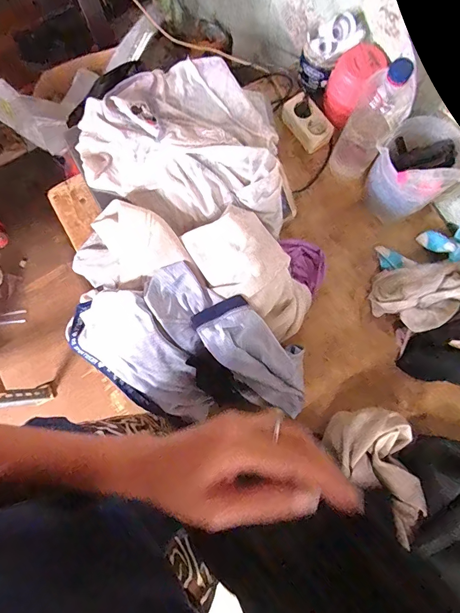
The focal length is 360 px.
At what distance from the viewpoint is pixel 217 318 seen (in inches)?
21.60

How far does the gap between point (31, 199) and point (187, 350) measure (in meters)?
1.285

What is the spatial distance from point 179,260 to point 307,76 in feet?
1.529

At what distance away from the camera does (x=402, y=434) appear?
593mm

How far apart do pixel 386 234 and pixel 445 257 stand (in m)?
0.119

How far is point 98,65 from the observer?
1145 mm

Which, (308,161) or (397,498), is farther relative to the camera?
(308,161)

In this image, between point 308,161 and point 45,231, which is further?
point 45,231

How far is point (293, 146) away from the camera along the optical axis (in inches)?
29.57

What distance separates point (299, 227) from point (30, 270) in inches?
41.65

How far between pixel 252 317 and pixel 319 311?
0.208 metres

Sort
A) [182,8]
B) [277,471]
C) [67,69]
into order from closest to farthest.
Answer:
[277,471]
[67,69]
[182,8]

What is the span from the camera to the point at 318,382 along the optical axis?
66.1 centimetres

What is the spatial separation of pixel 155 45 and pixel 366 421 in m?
1.650

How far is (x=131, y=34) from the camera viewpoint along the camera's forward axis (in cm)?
109.2

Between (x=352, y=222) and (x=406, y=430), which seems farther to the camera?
(x=352, y=222)

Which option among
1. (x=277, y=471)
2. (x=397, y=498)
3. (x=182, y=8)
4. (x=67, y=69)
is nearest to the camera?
(x=277, y=471)

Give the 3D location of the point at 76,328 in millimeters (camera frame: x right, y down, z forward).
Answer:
(-267, 38, 633)

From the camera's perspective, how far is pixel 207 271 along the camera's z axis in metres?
0.564

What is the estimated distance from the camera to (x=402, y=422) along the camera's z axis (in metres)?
0.568

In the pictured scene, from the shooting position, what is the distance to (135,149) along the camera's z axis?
0.607 metres

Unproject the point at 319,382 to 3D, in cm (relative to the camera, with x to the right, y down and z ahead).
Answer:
(16.2, 13.8, 66.2)

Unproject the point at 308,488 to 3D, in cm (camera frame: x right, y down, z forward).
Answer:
(4.7, 10.8, 21.7)
